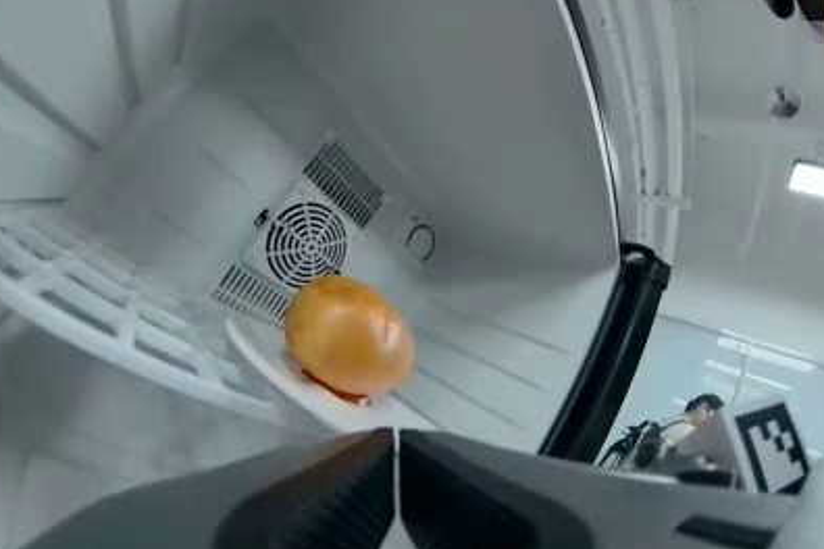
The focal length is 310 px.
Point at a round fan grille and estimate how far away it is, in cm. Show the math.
Position in the image: (306, 238)
Edge pixels: (267, 258), (342, 227)
Span in pixels = √((342 − 267)² + (258 − 227)²) = 81 px
Actual span ≈ 7.8 cm
Distance from the camera = focal length × actual span ÷ span in pixels = 310 × 7.8 ÷ 81 = 29.9 cm
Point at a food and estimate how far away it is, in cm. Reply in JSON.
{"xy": [348, 337], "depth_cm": 15.2}
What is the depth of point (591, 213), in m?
0.242
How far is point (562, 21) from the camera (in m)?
0.128
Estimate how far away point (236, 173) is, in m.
0.232
